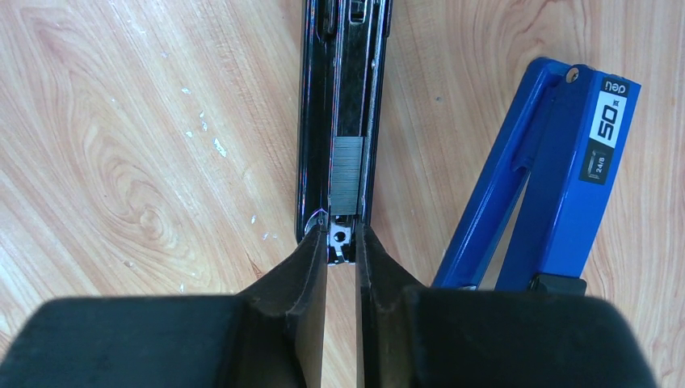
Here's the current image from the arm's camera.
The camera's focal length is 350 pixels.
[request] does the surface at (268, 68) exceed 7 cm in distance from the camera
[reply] Yes.
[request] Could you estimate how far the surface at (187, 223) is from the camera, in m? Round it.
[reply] Roughly 0.16 m from the viewpoint.
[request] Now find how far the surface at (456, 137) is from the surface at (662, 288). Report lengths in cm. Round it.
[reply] Roughly 19 cm.
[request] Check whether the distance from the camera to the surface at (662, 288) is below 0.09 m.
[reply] No.
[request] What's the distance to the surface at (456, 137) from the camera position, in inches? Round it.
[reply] Looks like 7 in.
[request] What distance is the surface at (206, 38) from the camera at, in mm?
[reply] About 135 mm.
